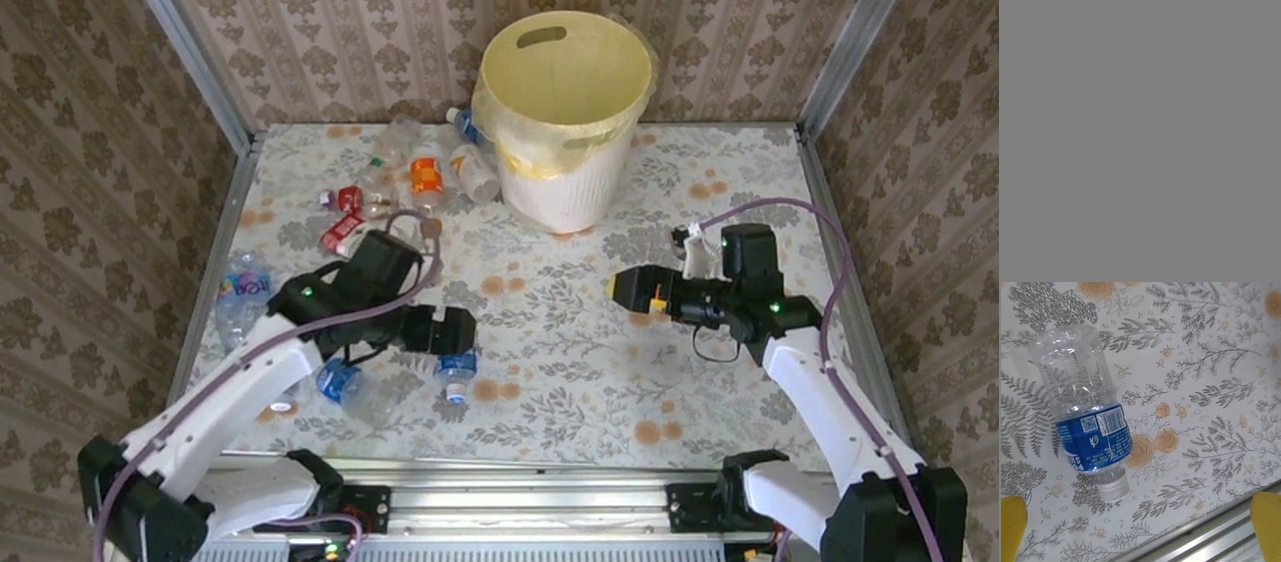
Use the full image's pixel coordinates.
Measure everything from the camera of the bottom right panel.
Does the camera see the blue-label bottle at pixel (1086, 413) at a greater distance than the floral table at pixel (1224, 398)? No
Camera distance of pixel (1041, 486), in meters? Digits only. 0.23
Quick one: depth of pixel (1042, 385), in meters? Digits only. 0.23
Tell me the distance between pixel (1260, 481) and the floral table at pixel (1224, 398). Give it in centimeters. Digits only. 14
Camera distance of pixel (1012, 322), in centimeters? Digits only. 22
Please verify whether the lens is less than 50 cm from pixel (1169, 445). Yes
